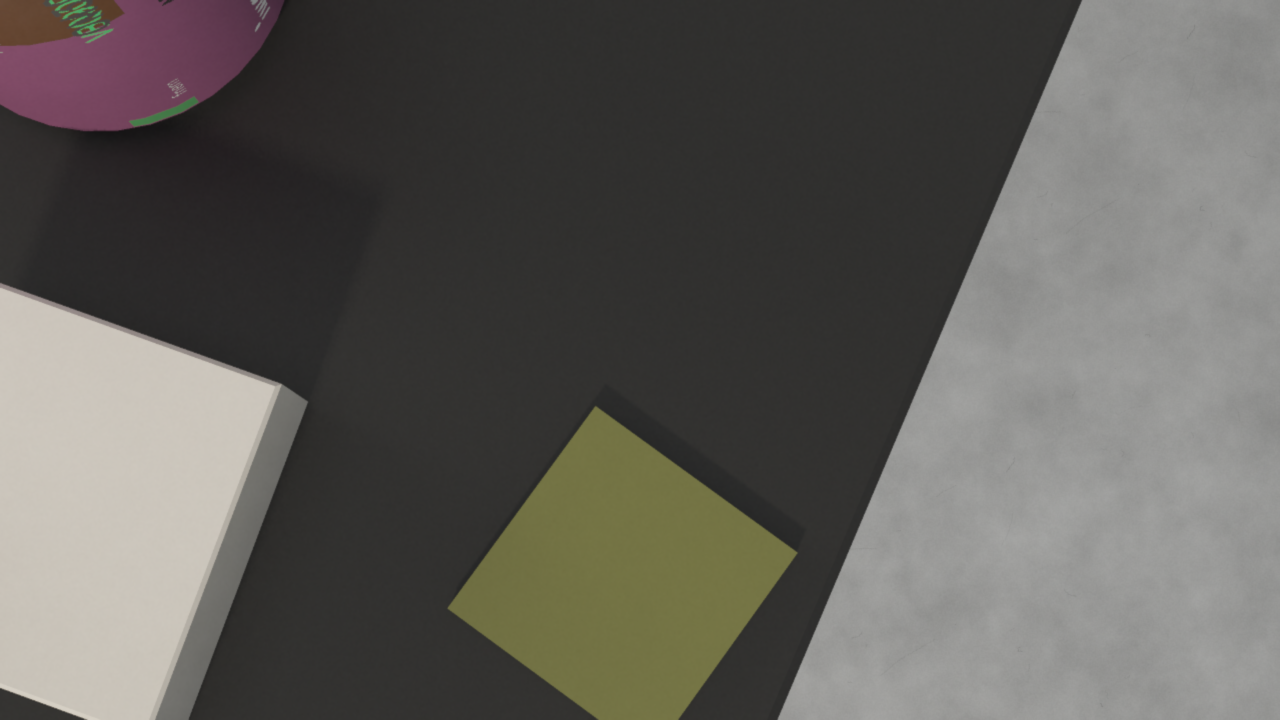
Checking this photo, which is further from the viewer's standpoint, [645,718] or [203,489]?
[645,718]

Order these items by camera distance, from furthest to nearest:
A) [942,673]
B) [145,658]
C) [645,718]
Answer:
[942,673], [645,718], [145,658]

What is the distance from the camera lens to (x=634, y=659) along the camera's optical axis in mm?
425

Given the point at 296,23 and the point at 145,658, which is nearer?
the point at 145,658

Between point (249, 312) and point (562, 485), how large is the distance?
69 mm

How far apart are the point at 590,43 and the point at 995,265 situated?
938 mm

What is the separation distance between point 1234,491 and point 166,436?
1.037 meters

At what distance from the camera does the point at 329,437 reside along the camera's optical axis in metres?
0.433

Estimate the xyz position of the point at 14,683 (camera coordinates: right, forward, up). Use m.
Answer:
(-0.108, 0.394, -0.056)

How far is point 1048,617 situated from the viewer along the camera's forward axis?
1.330 meters

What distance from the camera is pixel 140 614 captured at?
0.395 m

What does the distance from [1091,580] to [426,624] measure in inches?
37.67

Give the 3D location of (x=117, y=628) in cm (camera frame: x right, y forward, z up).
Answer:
(-9.0, 39.5, -4.6)

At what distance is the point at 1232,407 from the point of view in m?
1.345

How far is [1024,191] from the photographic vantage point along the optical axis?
1359 millimetres

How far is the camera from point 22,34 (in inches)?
14.25

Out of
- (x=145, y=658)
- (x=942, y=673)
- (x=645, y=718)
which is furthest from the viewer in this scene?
(x=942, y=673)

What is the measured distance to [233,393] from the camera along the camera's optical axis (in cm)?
39.9

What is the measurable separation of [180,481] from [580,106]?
107 millimetres

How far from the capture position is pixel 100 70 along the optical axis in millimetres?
391

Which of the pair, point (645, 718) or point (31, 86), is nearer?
point (31, 86)

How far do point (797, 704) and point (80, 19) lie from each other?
1.011m

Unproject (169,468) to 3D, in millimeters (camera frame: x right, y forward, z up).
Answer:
(-82, 398, -19)
